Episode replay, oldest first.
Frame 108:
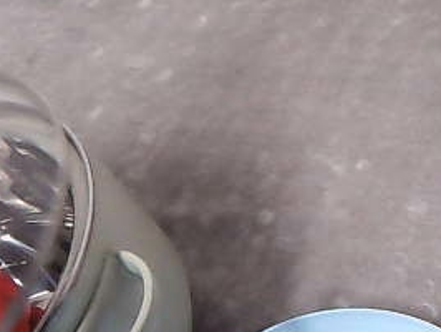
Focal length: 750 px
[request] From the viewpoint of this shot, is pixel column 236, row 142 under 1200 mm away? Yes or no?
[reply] yes
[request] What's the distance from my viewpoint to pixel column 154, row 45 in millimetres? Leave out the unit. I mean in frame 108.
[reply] 673
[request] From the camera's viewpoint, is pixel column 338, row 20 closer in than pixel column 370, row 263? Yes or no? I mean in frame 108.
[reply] no
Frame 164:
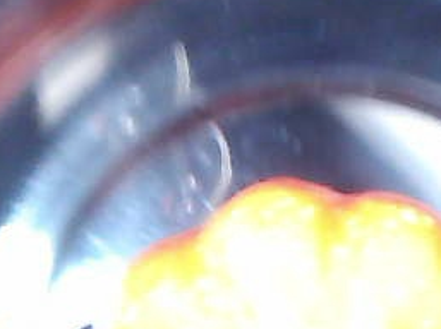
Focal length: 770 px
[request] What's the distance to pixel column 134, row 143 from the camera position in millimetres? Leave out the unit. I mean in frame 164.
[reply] 196
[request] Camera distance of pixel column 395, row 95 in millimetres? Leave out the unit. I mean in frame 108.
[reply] 521
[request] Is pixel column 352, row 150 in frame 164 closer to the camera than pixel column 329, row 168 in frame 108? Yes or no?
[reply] yes
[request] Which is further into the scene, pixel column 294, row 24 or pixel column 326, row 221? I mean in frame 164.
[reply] pixel column 294, row 24
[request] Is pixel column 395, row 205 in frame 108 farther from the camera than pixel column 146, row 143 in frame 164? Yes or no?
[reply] yes
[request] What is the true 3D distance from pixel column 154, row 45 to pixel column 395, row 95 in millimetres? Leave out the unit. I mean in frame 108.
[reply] 242
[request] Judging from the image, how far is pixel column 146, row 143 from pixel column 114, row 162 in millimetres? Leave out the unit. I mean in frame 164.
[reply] 9
